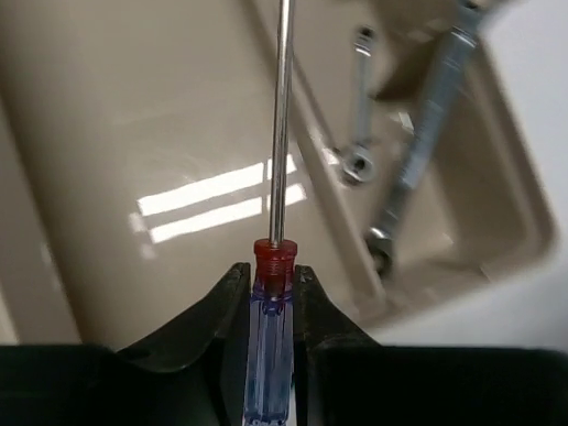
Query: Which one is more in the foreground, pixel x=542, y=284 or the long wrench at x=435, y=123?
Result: long wrench at x=435, y=123
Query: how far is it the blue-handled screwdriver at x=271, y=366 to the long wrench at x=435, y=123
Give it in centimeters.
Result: 22.4
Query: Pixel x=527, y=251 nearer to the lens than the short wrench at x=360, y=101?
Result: Yep
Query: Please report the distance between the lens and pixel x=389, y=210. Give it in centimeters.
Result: 32.2
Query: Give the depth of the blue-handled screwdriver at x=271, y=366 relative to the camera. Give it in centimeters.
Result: 12.6
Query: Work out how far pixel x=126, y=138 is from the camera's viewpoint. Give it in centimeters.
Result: 23.4
